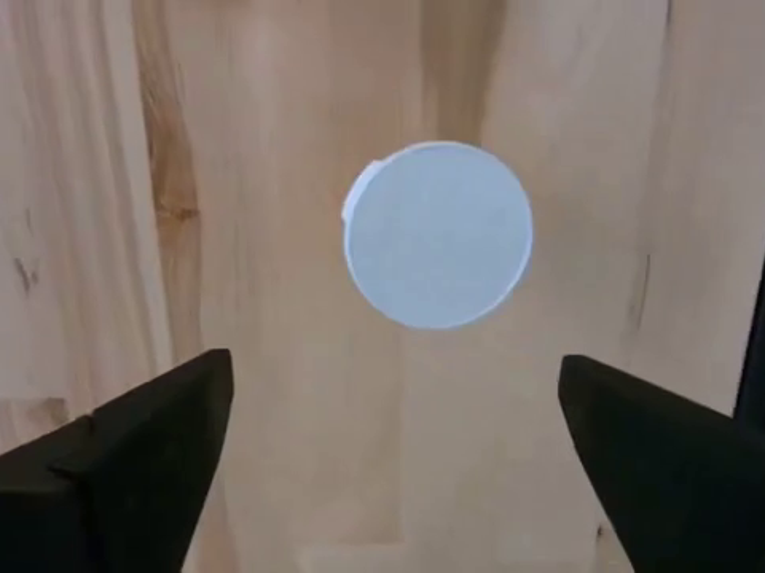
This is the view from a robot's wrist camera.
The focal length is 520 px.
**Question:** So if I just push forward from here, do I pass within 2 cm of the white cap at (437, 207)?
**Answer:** no

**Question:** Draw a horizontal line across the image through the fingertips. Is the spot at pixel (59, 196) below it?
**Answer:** no

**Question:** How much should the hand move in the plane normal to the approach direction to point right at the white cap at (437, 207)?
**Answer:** right by 0.3 in; up by 1.3 in

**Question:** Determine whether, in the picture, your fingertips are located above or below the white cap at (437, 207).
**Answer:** below

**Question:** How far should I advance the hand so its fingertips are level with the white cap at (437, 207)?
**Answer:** ~0.9 in

